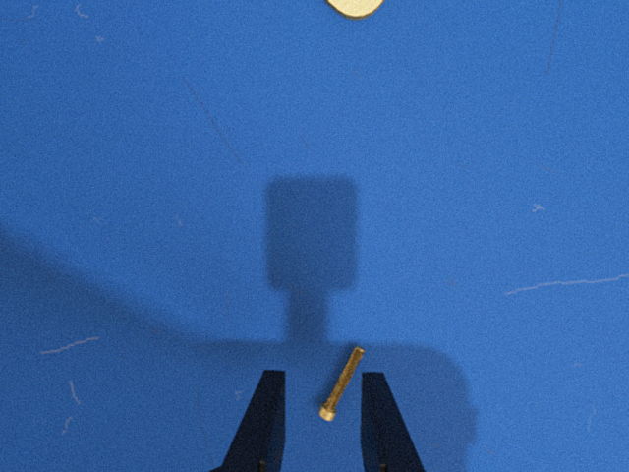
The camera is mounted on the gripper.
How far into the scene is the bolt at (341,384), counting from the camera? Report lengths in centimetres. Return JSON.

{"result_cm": 14.7}

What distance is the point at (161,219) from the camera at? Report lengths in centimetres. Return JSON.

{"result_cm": 14.9}

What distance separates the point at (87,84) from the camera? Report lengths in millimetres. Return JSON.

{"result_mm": 145}

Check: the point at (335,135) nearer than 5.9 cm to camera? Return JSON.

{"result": false}

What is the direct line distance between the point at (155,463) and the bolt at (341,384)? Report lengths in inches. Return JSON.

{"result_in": 3.1}

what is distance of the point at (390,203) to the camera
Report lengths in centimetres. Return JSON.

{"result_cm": 14.5}

